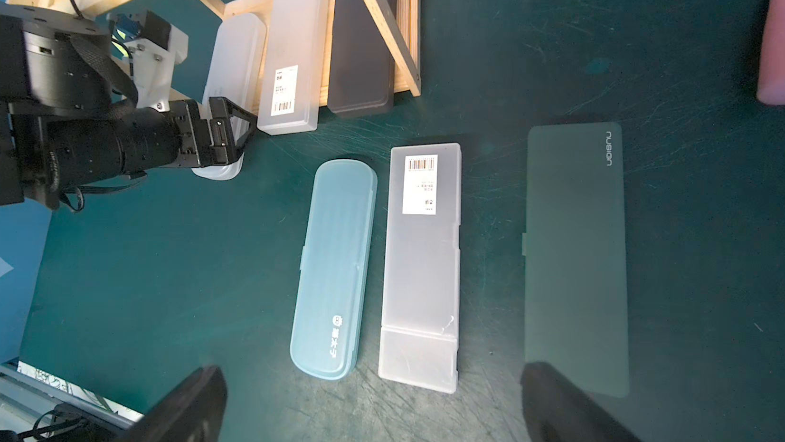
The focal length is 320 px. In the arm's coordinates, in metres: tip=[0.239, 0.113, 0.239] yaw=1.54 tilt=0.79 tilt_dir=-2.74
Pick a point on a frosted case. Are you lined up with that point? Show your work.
Frosted case: at (293, 50)
Going straight down, the gripper lands at: (461, 323)
Error right in the image ≈ -0.175 m
Error up in the image ≈ 0.289 m
Image right, in the arm's axes = (cos(yaw), sin(yaw)) = (cos(1.54), sin(1.54)) = (0.031, 1.000)
Image up, in the arm's axes = (-sin(yaw), cos(yaw)) = (-1.000, 0.031)
Move = error right · image right + error up · image up = -0.175 · (0.031, 1.000) + 0.289 · (-1.000, 0.031) = (-0.294, -0.166) m
Goal = tip + move = (0.239, 0.113) + (-0.294, -0.166) = (-0.055, -0.053) m
Length of the move = √((-0.294)² + (-0.166)²) = 0.338 m
Lined up (within 0.02 m)? 0.338 ≥ 0.02, so no
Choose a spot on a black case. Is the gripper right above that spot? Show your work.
Black case: at (362, 46)
Going straight down, the gripper lands at: (461, 323)
Error right in the image ≈ -0.085 m
Error up in the image ≈ 0.270 m
Image right, in the arm's axes = (cos(yaw), sin(yaw)) = (cos(1.54), sin(1.54)) = (0.031, 1.000)
Image up, in the arm's axes = (-sin(yaw), cos(yaw)) = (-1.000, 0.031)
Move = error right · image right + error up · image up = -0.085 · (0.031, 1.000) + 0.270 · (-1.000, 0.031) = (-0.273, -0.077) m
Goal = tip + move = (0.239, 0.113) + (-0.273, -0.077) = (-0.034, 0.036) m
Length of the move = √((-0.273)² + (-0.077)²) = 0.284 m
Lined up (within 0.02 m)? 0.284 ≥ 0.02, so no
